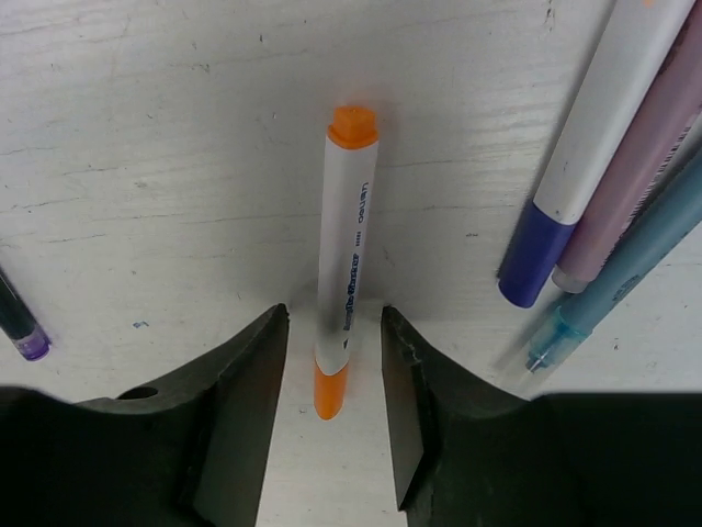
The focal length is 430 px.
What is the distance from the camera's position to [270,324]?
0.419 ft

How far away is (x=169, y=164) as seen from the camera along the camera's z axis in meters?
0.12

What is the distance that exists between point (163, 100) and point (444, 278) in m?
0.10

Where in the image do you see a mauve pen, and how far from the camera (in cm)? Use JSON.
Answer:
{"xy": [647, 165], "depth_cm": 9.8}

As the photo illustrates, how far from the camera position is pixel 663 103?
0.298ft

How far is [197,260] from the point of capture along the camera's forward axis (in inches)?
5.66

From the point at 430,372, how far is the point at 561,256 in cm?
5.4

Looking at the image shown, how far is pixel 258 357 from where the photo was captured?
10.4 centimetres

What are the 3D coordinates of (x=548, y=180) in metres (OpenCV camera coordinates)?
(0.050, -0.023, 0.109)

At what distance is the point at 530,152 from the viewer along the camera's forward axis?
0.356ft

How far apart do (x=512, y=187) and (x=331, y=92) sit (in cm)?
5.4

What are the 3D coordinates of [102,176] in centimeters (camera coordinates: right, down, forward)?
(-7.4, -2.8, 12.7)

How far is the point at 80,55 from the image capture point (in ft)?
0.35

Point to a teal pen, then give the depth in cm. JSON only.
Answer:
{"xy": [614, 284], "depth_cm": 11.9}

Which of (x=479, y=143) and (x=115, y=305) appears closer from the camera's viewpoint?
(x=479, y=143)

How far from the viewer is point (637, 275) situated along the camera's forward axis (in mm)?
116

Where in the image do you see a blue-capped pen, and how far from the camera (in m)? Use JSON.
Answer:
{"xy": [581, 165], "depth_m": 0.103}

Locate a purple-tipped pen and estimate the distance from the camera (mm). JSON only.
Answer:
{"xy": [19, 324], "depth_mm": 168}

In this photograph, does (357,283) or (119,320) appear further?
(119,320)

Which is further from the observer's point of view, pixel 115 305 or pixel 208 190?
pixel 115 305

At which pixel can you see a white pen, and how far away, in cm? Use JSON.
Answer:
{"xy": [347, 251], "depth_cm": 12.1}

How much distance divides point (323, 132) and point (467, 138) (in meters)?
0.04
